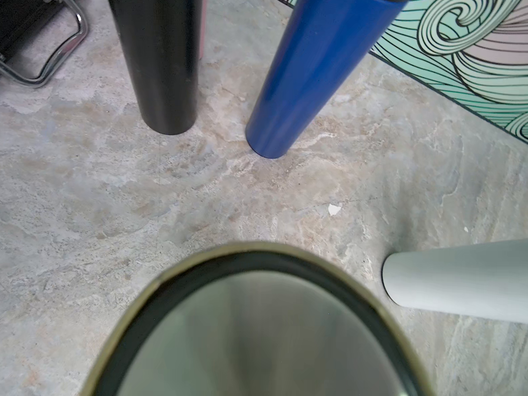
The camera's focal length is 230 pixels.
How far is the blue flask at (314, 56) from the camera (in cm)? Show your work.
Physical size ~ 5.9 cm
Edges: (284, 32), (344, 80)
Apparent size = sqrt((344 - 284)**2 + (80 - 32)**2) = 77 px
Distance from the camera = focal length * physical size / apparent size = 230 * 5.9 / 77 = 17.6 cm
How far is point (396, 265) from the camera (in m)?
0.286
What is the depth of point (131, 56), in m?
0.181
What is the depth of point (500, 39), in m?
0.391
